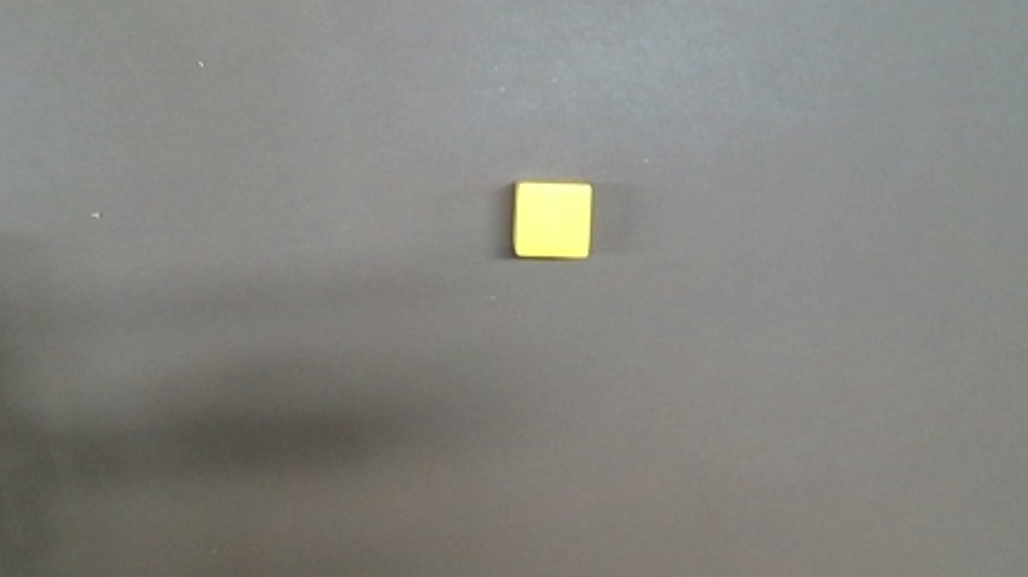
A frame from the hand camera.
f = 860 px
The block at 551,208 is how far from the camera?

approximately 59.1 cm

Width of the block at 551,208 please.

approximately 5.2 cm

